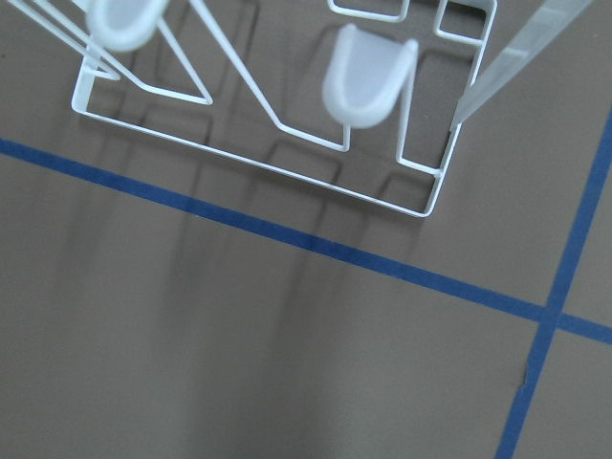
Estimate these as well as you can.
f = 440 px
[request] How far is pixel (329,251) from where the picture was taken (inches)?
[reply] Close to 10.7 in.
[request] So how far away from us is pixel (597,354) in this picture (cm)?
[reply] Its depth is about 25.9 cm.
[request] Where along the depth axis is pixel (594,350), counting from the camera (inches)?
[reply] Around 10.2 in.
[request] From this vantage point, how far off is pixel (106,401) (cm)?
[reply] Depth: 28.5 cm.
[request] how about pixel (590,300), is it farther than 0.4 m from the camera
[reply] No.
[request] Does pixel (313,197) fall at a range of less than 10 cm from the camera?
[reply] No.
